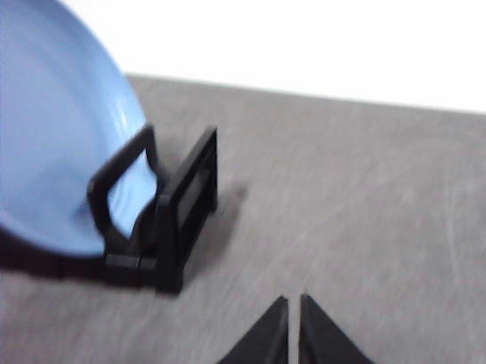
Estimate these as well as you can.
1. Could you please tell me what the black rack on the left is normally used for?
Holding dishes upright
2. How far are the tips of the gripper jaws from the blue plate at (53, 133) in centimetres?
26.6 centimetres
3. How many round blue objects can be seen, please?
There is one round blue object.
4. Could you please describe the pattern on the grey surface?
Mottled with lighter specks
